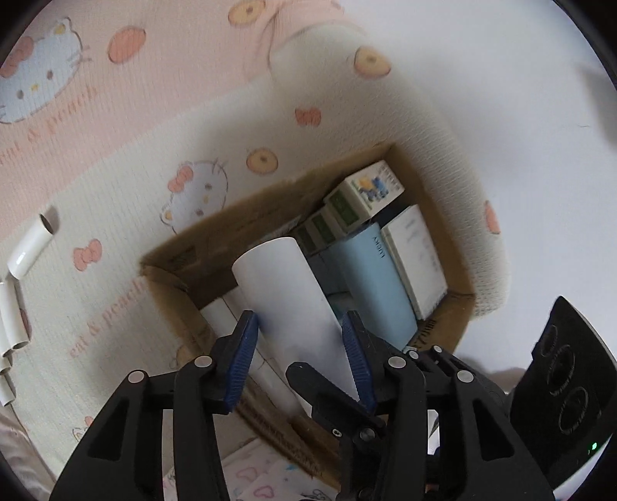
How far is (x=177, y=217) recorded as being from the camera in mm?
294

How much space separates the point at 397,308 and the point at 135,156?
1.396ft

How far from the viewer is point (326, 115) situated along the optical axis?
1.049 feet

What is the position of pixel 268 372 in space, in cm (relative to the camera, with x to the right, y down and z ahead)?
(-4.7, 14.4, 26.9)

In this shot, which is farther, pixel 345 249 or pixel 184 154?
pixel 184 154

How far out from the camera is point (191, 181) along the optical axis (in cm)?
31.1

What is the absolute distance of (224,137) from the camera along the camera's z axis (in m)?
0.34

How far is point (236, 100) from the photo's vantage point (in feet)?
1.13

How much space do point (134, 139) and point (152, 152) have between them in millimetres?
47

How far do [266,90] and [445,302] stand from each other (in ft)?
1.49

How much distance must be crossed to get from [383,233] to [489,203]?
163 millimetres

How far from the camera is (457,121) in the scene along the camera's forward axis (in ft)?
0.84

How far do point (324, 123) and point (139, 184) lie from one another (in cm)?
29.8

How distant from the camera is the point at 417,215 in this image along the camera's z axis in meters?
0.26

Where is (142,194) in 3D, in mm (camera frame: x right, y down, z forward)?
(-237, -91, 277)

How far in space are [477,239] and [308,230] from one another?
0.736 feet

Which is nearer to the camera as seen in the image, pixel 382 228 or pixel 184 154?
pixel 382 228

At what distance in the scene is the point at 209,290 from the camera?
0.28 meters

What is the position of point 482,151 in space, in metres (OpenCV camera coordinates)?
(0.276, -0.164, 0.268)

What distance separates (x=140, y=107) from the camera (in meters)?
0.25

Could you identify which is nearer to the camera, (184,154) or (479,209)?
(479,209)
